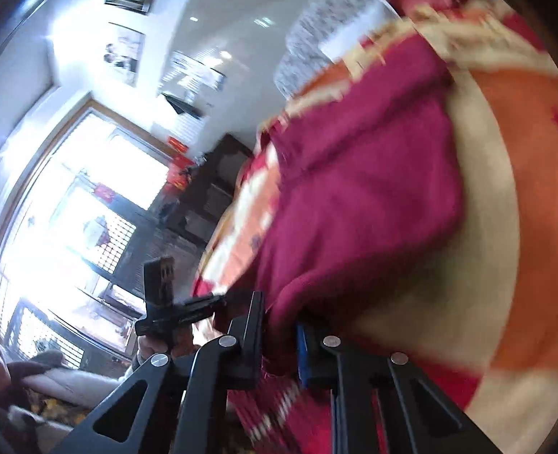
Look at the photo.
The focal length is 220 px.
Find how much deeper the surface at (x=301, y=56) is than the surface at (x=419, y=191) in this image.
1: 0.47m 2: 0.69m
2

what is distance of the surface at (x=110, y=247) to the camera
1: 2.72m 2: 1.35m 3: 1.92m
3

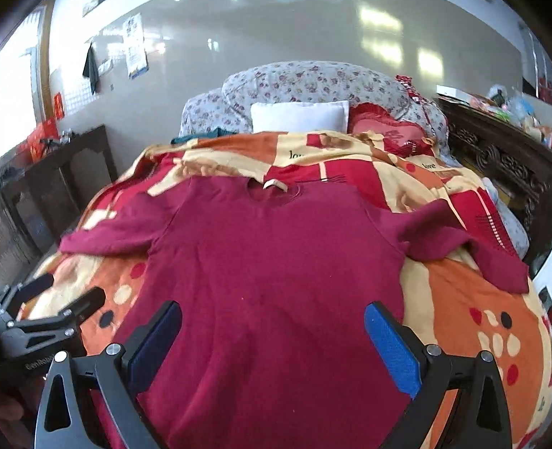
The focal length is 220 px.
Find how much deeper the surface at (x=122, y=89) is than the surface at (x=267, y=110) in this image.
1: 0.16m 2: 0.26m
2

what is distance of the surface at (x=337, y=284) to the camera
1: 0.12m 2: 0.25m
2

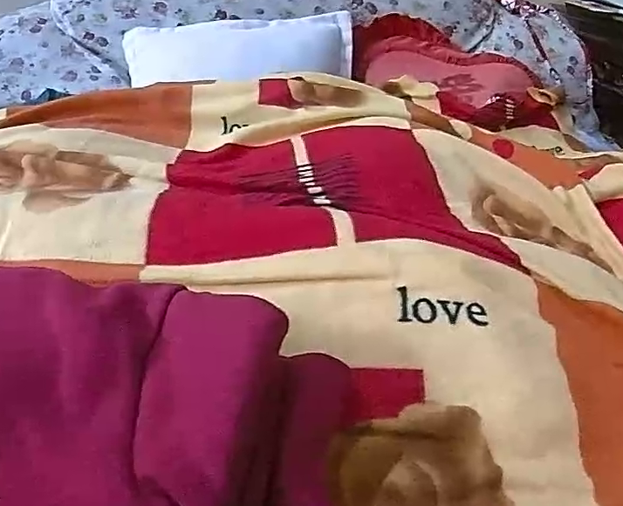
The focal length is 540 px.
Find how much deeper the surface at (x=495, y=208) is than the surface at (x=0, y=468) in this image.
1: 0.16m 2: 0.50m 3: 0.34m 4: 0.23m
3

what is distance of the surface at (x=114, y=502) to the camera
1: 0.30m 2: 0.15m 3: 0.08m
2

